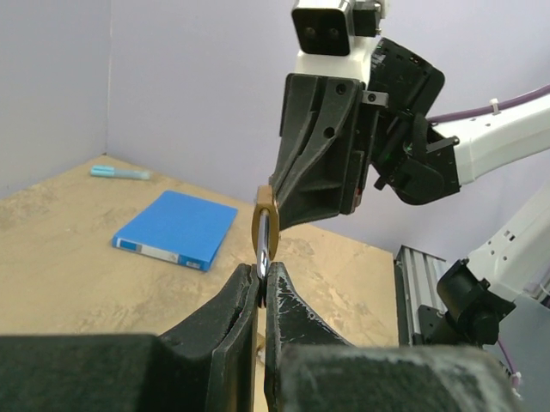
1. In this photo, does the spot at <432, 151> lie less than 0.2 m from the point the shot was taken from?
no
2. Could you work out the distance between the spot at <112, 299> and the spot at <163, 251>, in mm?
It comes to 115 mm.
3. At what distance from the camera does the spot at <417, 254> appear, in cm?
80.6 cm or so.
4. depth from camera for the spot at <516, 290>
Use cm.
I'd estimate 44.8 cm.
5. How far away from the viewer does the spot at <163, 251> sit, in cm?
Its depth is about 59.2 cm.
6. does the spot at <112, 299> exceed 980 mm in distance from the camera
no
